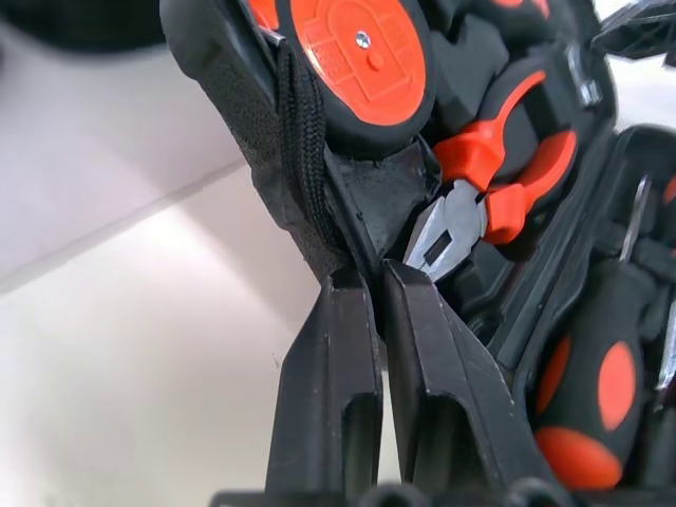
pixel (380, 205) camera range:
11.6 cm
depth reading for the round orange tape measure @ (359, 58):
10.4 cm
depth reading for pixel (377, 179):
11.6 cm
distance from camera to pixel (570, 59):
18.0 cm
